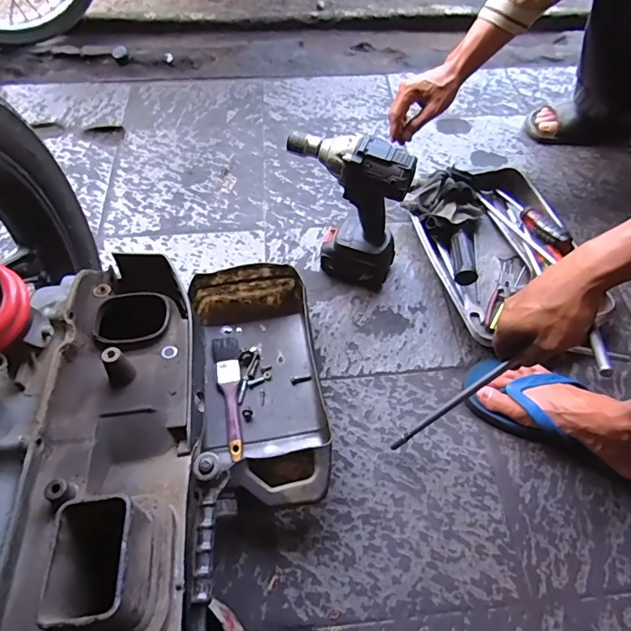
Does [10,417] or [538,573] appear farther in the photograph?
[538,573]

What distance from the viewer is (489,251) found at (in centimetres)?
77.7

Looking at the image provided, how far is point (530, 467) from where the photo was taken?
1.996 feet

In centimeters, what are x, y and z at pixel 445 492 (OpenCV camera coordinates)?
(17.2, 23.4, 59.4)

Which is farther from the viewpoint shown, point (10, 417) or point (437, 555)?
point (437, 555)

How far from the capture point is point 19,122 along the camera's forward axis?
16.48 inches

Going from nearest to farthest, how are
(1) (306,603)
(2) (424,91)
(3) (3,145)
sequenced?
(3) (3,145) → (1) (306,603) → (2) (424,91)

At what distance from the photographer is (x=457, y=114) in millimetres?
991

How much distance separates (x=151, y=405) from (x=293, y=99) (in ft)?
2.953

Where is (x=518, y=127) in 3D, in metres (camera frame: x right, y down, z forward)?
(0.444, -0.411, 0.953)

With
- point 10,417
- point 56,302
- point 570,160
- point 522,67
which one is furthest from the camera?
point 522,67

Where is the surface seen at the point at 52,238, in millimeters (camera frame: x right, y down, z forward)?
(-303, -89, 516)

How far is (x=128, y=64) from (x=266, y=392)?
995 mm

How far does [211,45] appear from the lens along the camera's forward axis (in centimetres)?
121.6

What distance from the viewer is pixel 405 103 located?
0.714 m

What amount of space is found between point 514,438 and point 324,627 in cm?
34.3

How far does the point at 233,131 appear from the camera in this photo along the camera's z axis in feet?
3.135

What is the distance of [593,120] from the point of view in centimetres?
88.5

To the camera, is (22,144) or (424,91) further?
(424,91)

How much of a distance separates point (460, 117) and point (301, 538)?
0.908 meters

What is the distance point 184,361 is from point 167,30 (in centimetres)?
126.0

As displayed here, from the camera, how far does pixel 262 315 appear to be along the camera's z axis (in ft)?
2.407

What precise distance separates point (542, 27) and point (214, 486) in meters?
1.543
